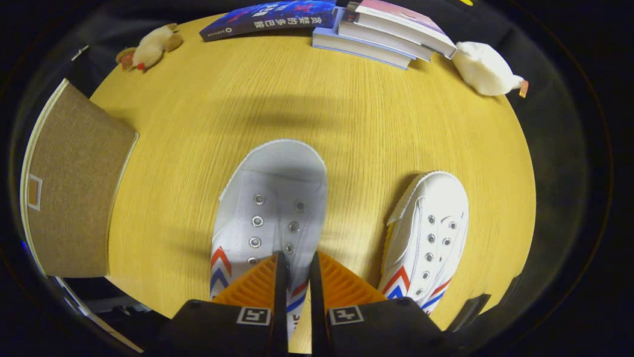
depth of point (420, 227) ... 136mm
depth of point (411, 70) ... 255mm
depth of point (222, 180) ... 192mm
depth of point (211, 235) ... 175mm
depth of point (265, 206) ... 142mm
depth of point (171, 85) ... 232mm
